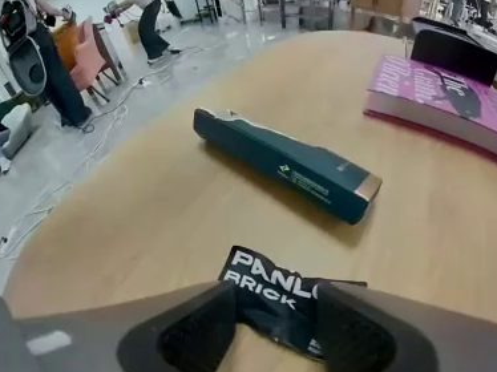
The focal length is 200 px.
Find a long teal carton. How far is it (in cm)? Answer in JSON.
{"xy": [286, 161], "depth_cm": 13.4}
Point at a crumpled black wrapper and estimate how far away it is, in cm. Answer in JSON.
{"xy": [263, 279], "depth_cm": 11.9}
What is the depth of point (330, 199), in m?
0.123
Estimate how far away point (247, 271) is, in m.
0.123
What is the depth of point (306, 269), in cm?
11.6
